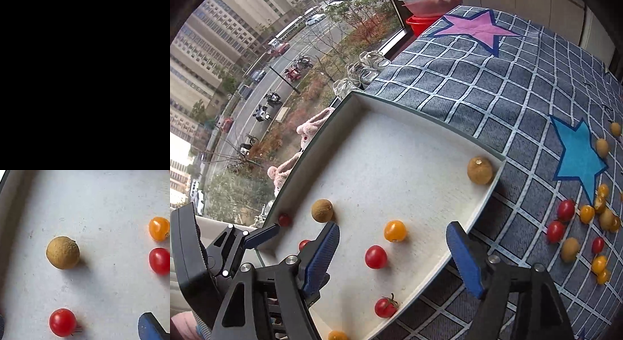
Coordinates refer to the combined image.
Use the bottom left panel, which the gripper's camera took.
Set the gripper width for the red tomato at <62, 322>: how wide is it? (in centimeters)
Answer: 2.1 cm
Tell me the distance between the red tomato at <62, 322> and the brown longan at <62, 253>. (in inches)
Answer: 2.0 in
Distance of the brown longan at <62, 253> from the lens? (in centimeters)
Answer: 14.3 cm
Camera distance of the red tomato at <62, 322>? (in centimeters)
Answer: 13.4 cm
